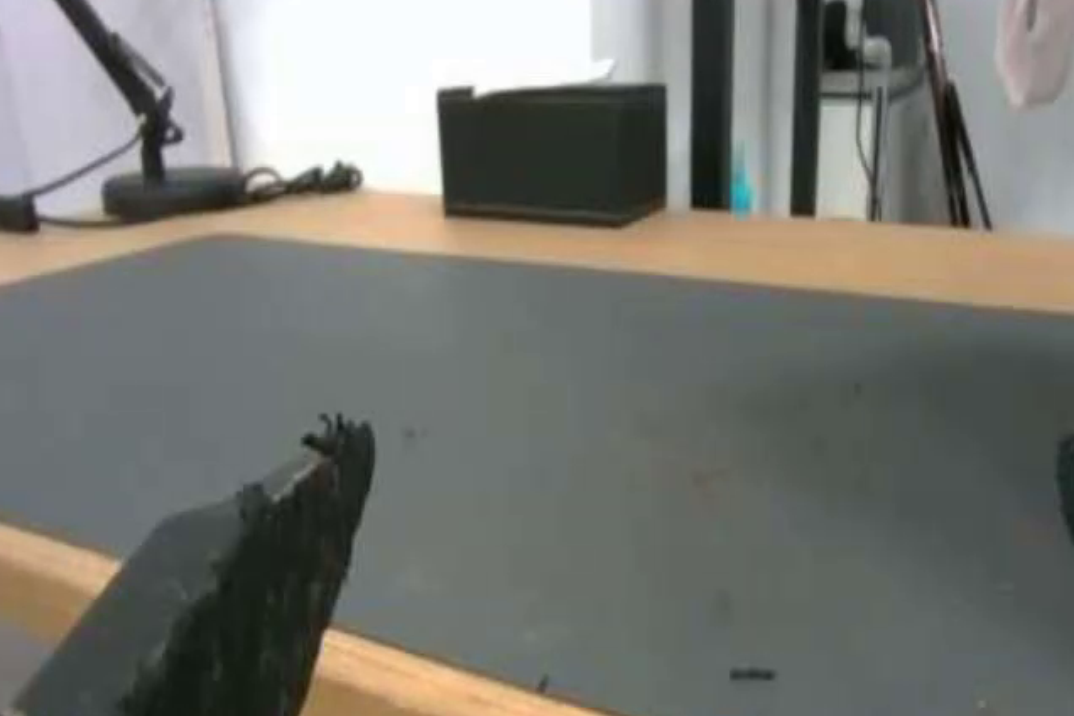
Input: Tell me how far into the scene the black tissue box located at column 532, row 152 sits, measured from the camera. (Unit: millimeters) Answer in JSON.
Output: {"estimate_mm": 788}
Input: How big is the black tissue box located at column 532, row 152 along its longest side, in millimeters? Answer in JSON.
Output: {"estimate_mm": 226}
